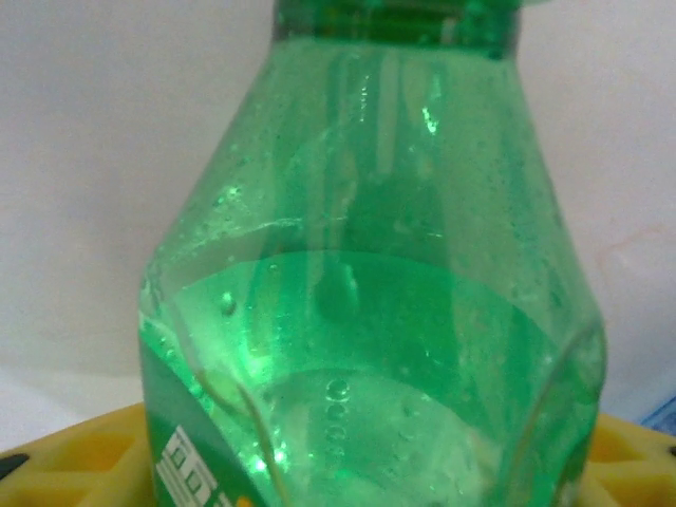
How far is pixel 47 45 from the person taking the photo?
0.238 ft

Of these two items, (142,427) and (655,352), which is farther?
(655,352)

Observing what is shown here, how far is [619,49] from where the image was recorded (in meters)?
0.07

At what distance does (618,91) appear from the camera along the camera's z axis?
7.5 cm

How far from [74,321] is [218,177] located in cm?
5.0

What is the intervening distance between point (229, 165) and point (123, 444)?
5.4 centimetres

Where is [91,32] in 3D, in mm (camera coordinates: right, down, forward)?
(-43, -38, 72)

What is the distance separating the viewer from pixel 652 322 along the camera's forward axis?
0.09 m

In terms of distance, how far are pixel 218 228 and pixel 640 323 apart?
0.319ft

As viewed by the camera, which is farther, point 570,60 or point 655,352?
point 655,352

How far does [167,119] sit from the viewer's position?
0.08 m

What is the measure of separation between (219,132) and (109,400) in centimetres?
7.6

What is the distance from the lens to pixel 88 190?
0.08 meters

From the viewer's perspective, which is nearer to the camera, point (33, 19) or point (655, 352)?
point (33, 19)

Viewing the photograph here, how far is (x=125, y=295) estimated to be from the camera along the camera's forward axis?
0.09 m

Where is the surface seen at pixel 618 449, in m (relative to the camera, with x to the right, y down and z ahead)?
(0.044, 0.031, 0.065)

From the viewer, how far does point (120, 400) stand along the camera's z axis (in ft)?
0.35

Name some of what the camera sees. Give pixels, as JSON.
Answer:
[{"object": "green bottle", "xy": [360, 317]}]
